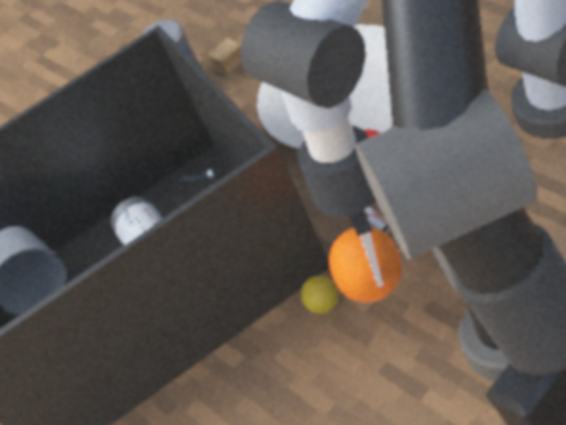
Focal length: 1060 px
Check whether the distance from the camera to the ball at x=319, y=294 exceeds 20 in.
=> yes
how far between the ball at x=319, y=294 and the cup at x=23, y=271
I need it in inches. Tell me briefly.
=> My estimate is 15.3 in.
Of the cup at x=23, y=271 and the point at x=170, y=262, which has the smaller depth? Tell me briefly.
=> That's the point at x=170, y=262.
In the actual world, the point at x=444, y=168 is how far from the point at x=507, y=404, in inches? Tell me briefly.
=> I'd say 6.8 in.
